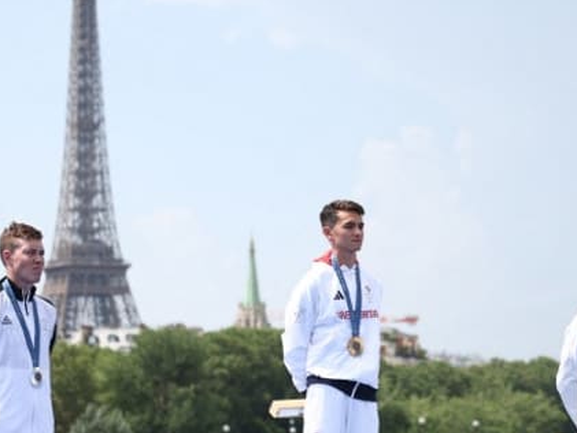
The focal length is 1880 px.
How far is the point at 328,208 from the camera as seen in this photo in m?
11.7

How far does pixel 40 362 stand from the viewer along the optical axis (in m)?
11.2

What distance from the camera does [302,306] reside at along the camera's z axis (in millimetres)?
11697

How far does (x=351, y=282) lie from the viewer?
11768 mm

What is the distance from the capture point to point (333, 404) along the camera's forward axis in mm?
11610

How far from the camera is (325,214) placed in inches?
465

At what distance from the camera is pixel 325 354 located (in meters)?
11.6
